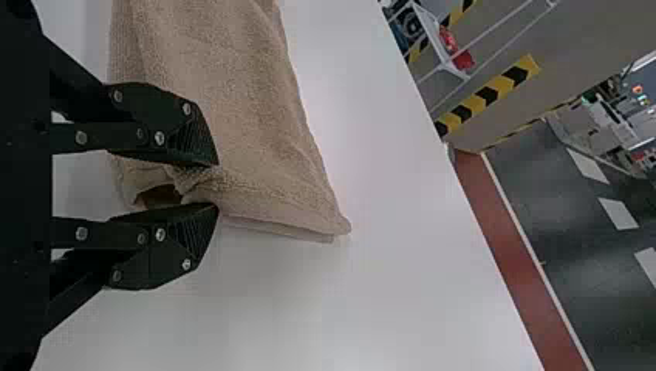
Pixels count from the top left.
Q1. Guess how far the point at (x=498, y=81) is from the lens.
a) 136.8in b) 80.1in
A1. b

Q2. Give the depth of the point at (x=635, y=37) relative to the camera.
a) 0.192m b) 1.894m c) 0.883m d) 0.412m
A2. b

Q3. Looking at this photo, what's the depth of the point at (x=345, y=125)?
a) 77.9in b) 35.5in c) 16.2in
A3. c

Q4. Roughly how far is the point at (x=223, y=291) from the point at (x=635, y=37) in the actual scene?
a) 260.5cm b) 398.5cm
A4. a

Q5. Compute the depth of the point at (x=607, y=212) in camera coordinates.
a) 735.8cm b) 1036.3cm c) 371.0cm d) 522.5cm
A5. d

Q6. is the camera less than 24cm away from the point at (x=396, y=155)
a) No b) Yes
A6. a

